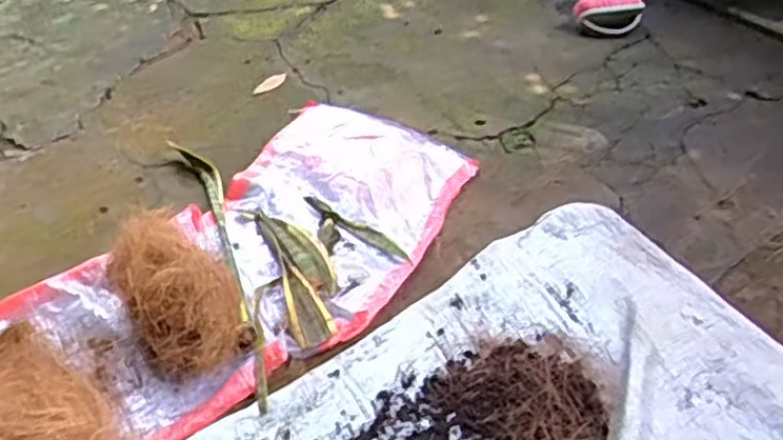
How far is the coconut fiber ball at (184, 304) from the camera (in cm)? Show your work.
Edges: (138, 212), (214, 369)
True size ~ 19.6 cm
Size in pixels = sqrt((214 - 138)**2 + (369 - 212)**2) = 174 px
Focal length ~ 760 px
Depth = focal length * true size / size in pixels = 760 * 19.6 / 174 = 85.6 cm
